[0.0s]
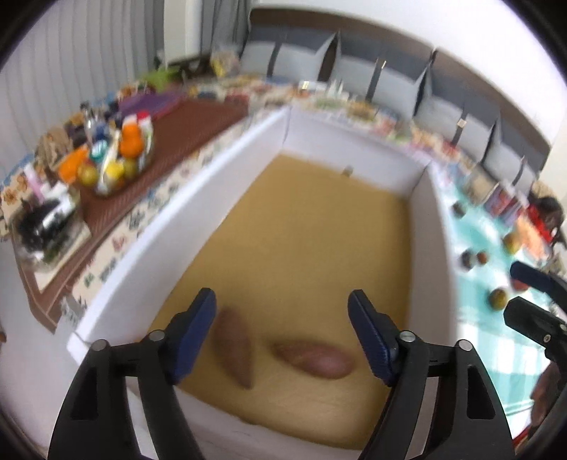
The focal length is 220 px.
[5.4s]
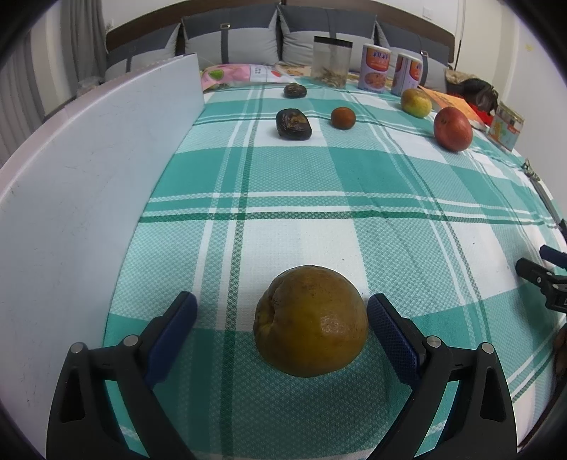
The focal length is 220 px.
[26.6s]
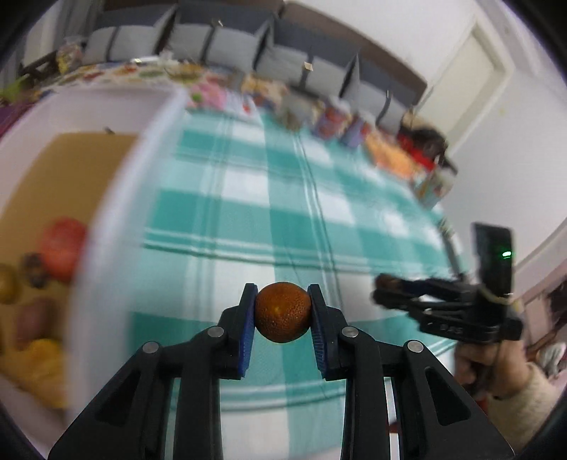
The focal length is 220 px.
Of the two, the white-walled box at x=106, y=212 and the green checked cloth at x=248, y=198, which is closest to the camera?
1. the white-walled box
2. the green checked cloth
1. the white-walled box
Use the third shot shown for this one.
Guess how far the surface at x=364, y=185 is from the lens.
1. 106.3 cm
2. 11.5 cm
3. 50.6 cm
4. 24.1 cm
3. 50.6 cm
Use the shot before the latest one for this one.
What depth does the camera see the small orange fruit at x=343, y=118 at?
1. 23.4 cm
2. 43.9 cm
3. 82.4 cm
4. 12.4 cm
1. 23.4 cm
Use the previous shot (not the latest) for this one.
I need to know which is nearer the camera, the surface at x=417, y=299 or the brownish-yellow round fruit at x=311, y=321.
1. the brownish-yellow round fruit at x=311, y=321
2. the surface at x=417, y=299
1. the brownish-yellow round fruit at x=311, y=321
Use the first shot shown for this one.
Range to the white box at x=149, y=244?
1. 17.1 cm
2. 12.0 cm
1. 17.1 cm
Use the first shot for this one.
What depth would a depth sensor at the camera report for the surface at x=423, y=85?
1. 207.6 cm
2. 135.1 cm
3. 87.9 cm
3. 87.9 cm
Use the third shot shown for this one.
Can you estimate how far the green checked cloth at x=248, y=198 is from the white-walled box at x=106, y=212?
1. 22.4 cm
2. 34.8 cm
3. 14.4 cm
1. 22.4 cm
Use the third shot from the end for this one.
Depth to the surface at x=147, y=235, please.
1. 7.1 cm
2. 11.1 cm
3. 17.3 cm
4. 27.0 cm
3. 17.3 cm
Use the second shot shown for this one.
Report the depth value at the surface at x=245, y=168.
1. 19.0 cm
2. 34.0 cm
1. 19.0 cm
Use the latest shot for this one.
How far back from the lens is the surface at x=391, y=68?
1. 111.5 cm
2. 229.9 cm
1. 111.5 cm
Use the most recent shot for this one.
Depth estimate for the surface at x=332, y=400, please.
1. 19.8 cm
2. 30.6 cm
1. 19.8 cm
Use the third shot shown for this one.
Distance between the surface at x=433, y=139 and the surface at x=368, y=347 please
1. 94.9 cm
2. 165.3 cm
2. 165.3 cm
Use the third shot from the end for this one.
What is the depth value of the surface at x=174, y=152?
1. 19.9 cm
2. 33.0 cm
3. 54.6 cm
3. 54.6 cm
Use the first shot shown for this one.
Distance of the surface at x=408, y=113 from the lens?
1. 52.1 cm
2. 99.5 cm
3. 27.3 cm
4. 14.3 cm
2. 99.5 cm
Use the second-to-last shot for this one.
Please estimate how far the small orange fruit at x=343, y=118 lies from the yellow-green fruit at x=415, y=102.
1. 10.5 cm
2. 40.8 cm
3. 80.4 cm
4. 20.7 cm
4. 20.7 cm
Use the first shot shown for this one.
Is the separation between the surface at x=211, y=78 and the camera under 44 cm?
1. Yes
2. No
2. No
